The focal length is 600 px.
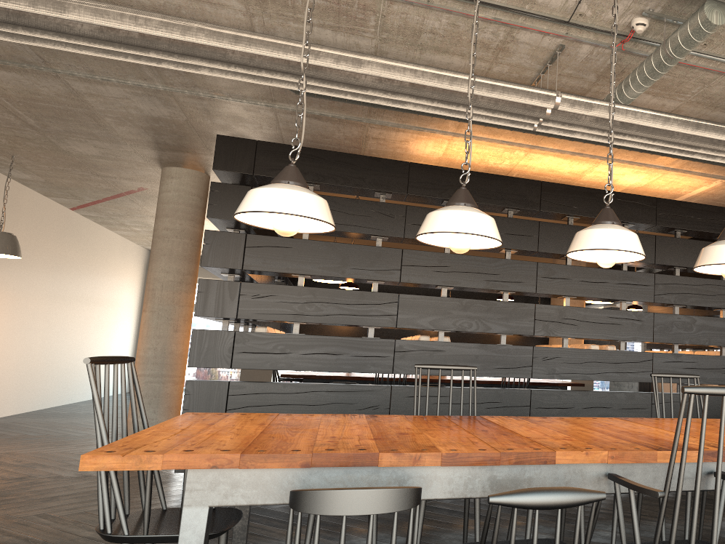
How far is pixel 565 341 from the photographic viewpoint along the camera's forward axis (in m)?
5.40

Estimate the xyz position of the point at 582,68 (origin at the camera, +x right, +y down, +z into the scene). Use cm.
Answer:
(147, -142, 396)

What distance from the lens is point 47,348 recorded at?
11086mm

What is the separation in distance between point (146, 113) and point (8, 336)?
5084 mm

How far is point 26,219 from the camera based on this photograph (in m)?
10.1

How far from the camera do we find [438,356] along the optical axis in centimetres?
523

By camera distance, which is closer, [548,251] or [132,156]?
[548,251]

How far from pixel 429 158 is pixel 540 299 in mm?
5722

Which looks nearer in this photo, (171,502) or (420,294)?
(171,502)

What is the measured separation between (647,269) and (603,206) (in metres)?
3.18

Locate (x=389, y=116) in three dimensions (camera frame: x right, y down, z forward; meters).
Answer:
(0.24, -1.34, 5.39)

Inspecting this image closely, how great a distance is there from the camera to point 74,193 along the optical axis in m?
10.1

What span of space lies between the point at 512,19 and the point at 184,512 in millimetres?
3051

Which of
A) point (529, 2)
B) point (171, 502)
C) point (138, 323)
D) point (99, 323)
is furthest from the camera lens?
point (138, 323)

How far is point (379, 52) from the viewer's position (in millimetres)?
4273

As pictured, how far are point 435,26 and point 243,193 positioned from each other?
222 cm

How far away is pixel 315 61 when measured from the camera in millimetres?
3691

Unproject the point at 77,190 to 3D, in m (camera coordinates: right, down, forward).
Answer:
(-3.69, -1.11, 9.85)

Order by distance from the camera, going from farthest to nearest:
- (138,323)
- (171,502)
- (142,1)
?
(138,323), (171,502), (142,1)

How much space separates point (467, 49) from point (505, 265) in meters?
2.02

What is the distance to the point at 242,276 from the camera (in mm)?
5809

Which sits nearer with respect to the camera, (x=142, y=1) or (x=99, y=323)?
(x=142, y=1)

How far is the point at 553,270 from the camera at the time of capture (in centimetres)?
535
